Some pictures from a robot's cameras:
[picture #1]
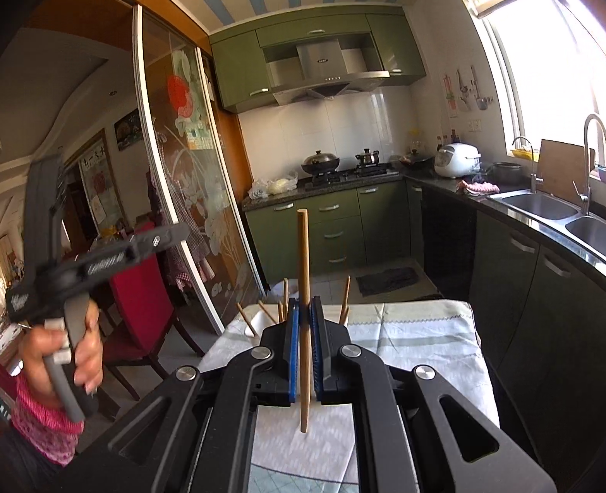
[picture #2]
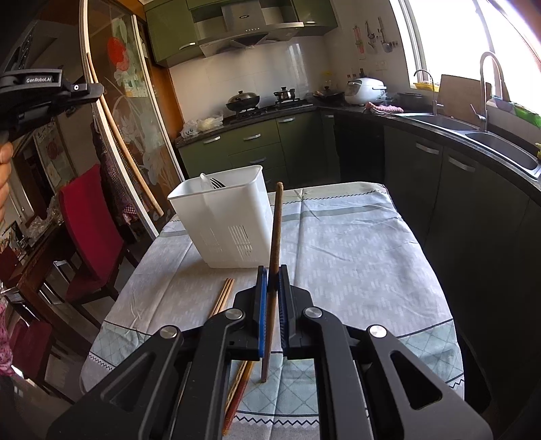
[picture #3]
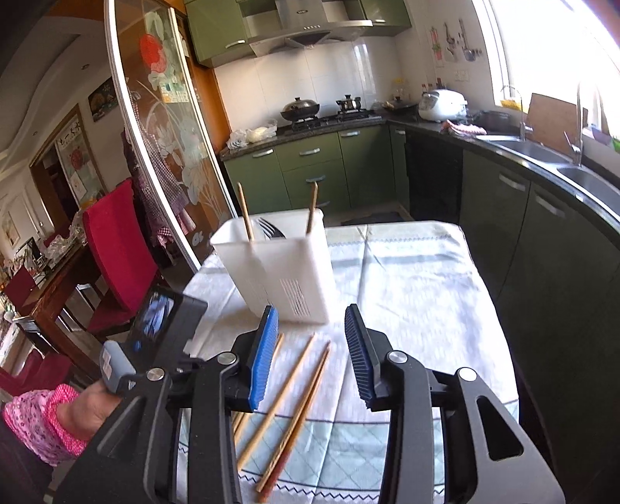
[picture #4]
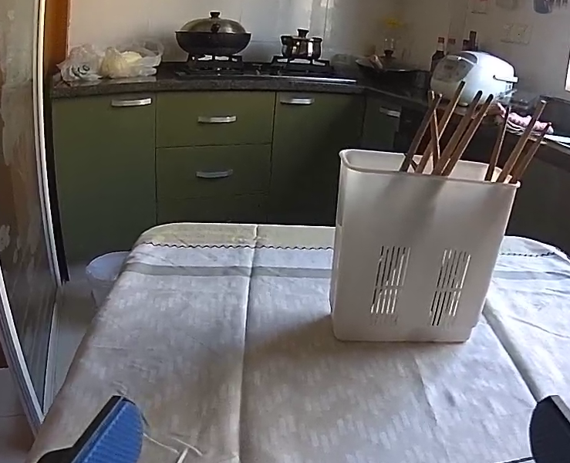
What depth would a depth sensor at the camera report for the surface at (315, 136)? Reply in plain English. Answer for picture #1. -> I'd say 2.07 metres.
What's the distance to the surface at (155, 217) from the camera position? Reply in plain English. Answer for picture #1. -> Roughly 1.14 metres from the viewpoint.
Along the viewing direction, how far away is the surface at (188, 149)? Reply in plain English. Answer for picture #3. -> Looks like 1.16 metres.
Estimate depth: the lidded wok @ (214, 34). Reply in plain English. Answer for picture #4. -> Around 1.80 metres.
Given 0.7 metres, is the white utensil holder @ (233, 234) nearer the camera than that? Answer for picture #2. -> Yes.
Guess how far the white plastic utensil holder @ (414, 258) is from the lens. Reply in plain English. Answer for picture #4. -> Depth: 0.37 metres.
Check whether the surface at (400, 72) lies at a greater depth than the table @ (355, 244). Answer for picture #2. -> Yes.
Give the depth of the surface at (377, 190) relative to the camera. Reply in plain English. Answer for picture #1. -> Maybe 1.70 metres.
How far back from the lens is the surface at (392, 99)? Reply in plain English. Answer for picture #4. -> Maybe 1.75 metres.
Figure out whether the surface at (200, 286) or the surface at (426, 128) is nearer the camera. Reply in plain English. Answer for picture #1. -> The surface at (200, 286) is closer.
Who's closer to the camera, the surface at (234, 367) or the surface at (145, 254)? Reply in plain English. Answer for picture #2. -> The closer one is the surface at (234, 367).
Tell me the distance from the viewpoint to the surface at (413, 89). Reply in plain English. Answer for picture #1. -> About 1.77 metres.
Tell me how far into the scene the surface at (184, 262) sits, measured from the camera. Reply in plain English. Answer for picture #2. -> The depth is 0.41 metres.
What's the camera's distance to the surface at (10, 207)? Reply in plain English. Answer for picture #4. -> Depth: 1.05 metres.
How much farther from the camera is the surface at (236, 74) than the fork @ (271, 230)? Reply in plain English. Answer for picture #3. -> 1.31 metres.
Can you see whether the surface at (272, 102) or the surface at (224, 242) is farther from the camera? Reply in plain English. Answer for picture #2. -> The surface at (272, 102) is deeper.
